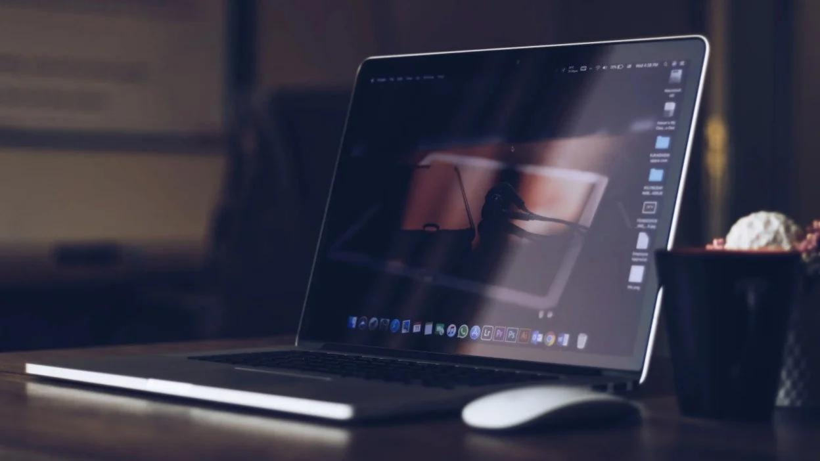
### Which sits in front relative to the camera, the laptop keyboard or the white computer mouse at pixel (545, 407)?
The white computer mouse

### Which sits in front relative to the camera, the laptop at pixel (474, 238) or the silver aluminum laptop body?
The silver aluminum laptop body

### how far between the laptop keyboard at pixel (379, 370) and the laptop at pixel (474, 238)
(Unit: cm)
16.6 cm

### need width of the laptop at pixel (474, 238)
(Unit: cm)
29.4 cm

